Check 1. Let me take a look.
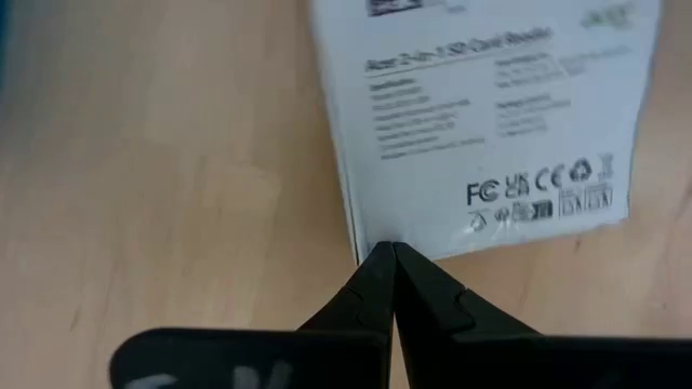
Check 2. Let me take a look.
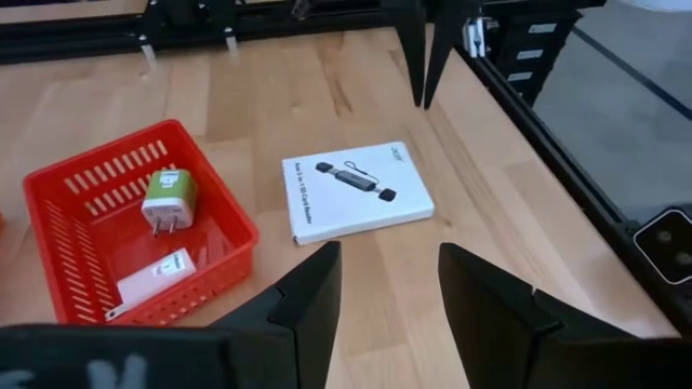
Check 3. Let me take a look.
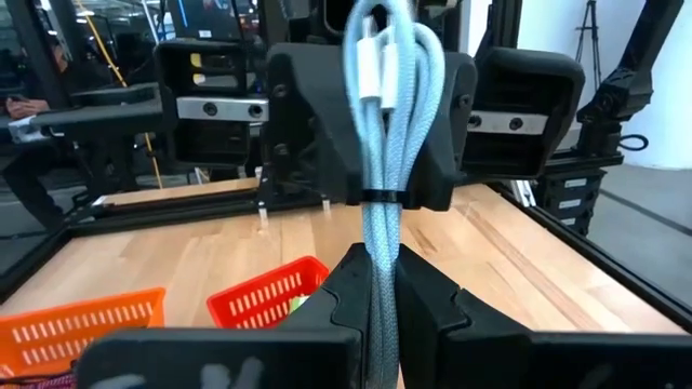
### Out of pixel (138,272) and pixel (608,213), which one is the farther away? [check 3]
Pixel (608,213).

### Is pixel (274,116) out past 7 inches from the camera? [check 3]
No.

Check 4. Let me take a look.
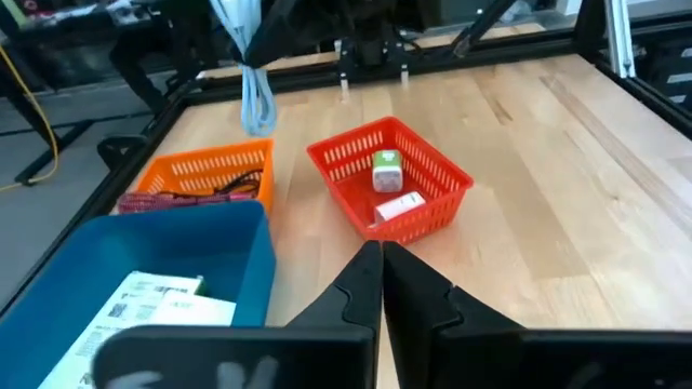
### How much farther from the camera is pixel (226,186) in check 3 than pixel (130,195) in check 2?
16.2 inches.

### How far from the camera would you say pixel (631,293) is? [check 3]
14.7 inches.

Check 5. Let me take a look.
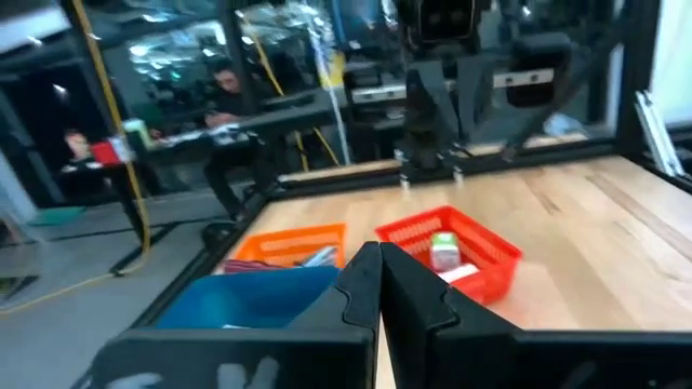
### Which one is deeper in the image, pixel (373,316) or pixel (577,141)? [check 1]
Pixel (577,141).

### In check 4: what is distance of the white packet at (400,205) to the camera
12.8 inches.

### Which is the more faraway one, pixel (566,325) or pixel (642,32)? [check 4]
Pixel (642,32).

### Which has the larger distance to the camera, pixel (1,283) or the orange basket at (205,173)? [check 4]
Pixel (1,283).

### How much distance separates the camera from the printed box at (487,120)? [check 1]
3.9 inches.

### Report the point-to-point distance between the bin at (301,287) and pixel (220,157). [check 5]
102.5 inches.

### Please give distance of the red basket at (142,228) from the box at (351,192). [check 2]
7.0 inches.

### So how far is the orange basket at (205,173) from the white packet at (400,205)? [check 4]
10.3 inches.

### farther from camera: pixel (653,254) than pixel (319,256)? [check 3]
Yes.

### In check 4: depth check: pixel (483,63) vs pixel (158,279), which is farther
Pixel (483,63).

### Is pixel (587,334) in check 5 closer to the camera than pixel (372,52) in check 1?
Yes.

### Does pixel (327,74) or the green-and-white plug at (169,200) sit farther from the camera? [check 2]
Pixel (327,74).

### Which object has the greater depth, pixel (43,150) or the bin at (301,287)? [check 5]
Pixel (43,150).

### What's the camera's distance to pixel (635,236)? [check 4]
12.3 inches.

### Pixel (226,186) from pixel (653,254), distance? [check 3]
85.1 inches.

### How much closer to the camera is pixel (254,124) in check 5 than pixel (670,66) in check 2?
37.2 inches.

